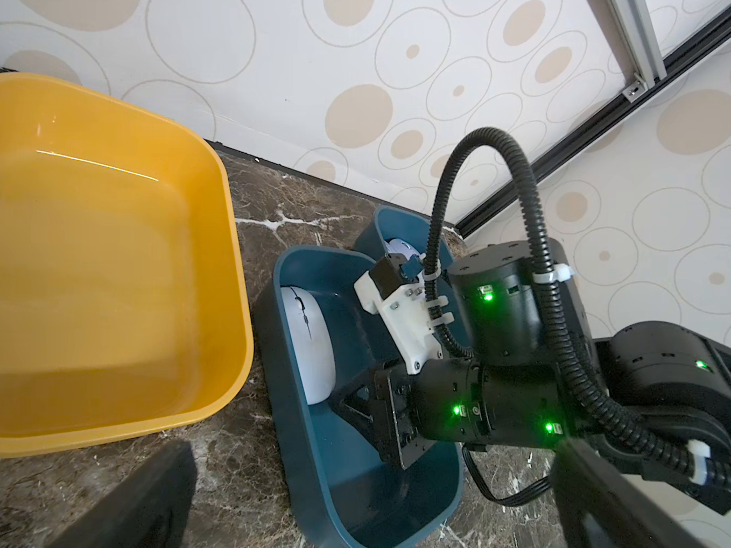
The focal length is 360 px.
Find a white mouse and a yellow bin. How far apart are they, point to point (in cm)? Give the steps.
White mouse: pixel (308, 331), depth ≈ 34.8 cm
Yellow bin: pixel (71, 333), depth ≈ 24.5 cm
Gap across the image ≈ 14.4 cm
Depth gap = 34.8 - 24.5 = 10.3 cm
Total distance = √(gap across the image² + depth gap²) = √(14.4² + 10.3²) = 17.7 cm
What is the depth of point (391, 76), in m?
0.490
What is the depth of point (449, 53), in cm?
48.9
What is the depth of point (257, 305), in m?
0.337
